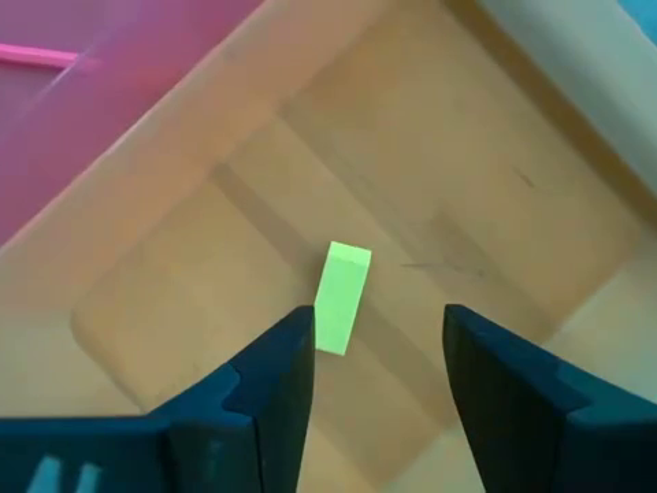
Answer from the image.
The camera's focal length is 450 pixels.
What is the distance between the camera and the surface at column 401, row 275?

20.9cm

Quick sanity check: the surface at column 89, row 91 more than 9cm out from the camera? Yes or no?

Yes

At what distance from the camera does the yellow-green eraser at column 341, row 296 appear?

20.2cm

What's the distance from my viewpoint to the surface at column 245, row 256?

21.0cm

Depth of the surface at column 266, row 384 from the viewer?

6.7cm

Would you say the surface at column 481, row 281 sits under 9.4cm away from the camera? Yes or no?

No

